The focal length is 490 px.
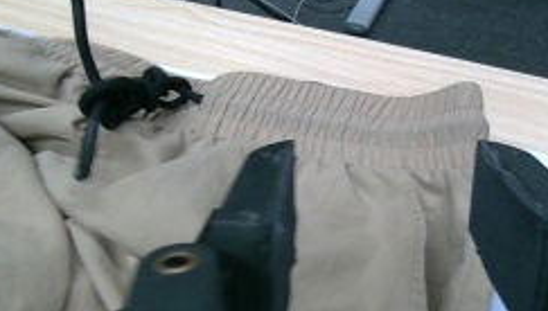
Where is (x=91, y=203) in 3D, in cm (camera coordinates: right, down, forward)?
(-7.7, 2.1, 22.3)

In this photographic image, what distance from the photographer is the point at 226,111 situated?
27.6 centimetres

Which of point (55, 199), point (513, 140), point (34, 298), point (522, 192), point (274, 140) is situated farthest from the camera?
point (513, 140)

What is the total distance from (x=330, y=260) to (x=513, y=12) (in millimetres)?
1442

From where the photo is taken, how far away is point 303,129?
26.6 centimetres

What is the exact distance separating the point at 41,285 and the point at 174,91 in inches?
4.79

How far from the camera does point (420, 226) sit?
21.2 centimetres

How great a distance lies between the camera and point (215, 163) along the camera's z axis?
234 millimetres

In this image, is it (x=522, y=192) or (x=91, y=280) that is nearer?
(x=522, y=192)

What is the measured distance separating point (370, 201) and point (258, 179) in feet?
0.512

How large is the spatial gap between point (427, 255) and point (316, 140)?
8.7cm

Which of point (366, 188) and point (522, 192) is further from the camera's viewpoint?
point (366, 188)

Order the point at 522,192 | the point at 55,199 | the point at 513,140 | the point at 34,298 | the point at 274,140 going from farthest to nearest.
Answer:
the point at 513,140 > the point at 274,140 > the point at 55,199 > the point at 34,298 > the point at 522,192

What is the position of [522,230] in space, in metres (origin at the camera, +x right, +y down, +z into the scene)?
(0.039, 0.012, 0.073)

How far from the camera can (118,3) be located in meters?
0.430

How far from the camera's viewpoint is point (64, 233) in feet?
0.732

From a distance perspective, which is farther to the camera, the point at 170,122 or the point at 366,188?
the point at 170,122

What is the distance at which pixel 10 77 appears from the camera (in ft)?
0.870

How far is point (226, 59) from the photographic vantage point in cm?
37.2

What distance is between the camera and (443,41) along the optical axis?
1.325 meters

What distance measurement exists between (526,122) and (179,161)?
22.3cm

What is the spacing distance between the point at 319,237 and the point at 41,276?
11.2cm

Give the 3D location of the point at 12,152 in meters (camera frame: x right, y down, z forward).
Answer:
(-0.123, -0.002, 0.253)
